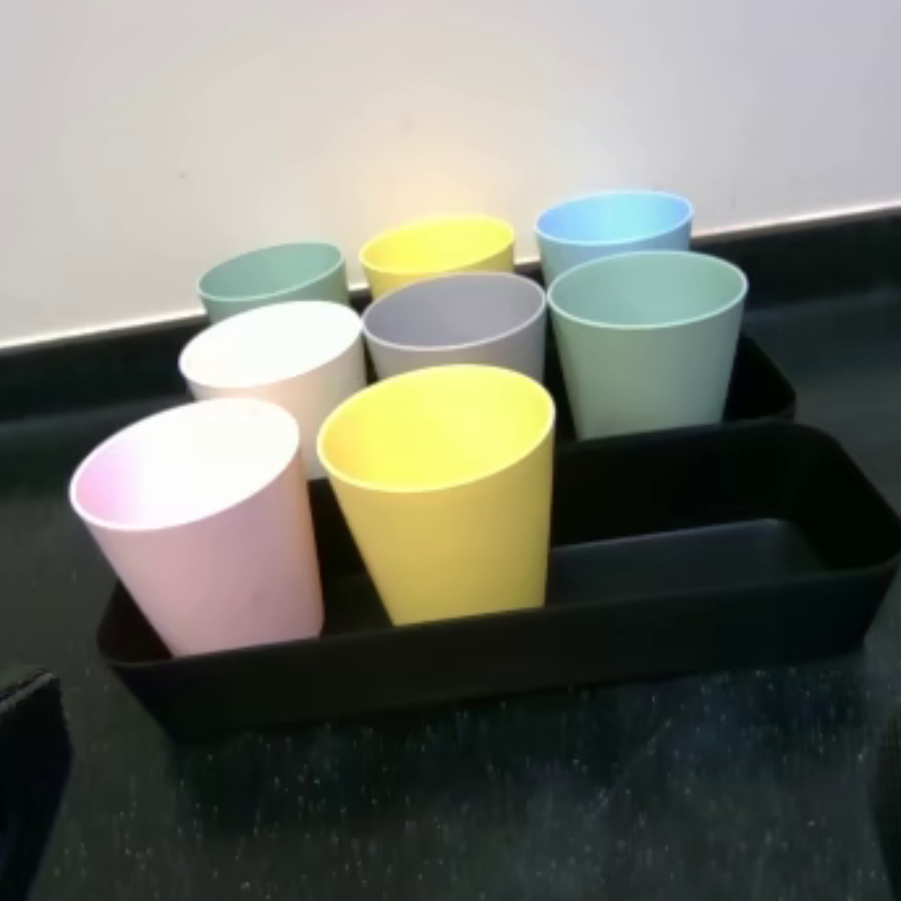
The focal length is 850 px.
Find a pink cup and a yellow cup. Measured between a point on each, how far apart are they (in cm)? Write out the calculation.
Pink cup: at (176, 480), depth ≈ 31.6 cm
Yellow cup: at (438, 436), depth ≈ 31.5 cm
Gap in the image plane ≈ 9.9 cm
Depth gap = 31.6 - 31.5 = 0.1 cm
Straight-line distance = sqrt(gap in the image plane^2 + depth gap^2) = sqrt(9.9^2 + 0.1^2) = 9.9 cm
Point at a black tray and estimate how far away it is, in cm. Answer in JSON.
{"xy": [732, 538], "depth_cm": 33.5}
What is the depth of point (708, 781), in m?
0.25
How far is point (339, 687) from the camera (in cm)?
28.2
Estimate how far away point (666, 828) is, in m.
0.24
